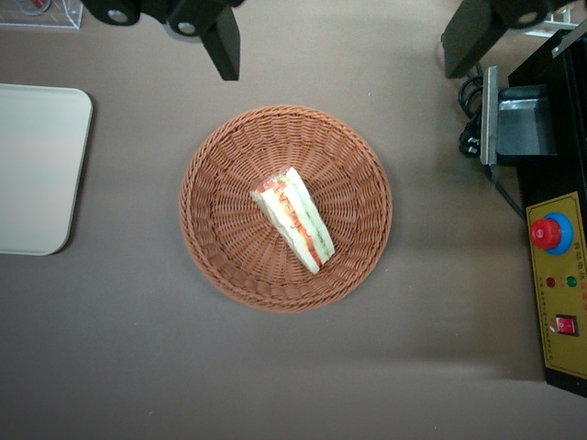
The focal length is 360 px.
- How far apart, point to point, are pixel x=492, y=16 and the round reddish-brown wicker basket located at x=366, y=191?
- 42.9 cm.
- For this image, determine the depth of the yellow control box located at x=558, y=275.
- 48.0 cm.
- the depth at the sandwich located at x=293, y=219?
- 44.2 cm.
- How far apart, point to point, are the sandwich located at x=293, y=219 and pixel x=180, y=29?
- 34.5 cm.
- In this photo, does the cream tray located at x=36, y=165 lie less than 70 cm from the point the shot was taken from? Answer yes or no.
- Yes.
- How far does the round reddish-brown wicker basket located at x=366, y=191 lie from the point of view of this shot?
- 52.8 cm.
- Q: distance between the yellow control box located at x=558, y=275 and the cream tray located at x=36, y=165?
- 77.0 cm.
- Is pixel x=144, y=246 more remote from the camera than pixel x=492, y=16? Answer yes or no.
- Yes.
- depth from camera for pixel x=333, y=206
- 53.4 cm.
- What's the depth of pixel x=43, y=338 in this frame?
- 49.6 cm.
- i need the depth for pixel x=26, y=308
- 50.2 cm.
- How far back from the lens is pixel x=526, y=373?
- 51.4 cm.
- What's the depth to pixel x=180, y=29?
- 10.4 cm.
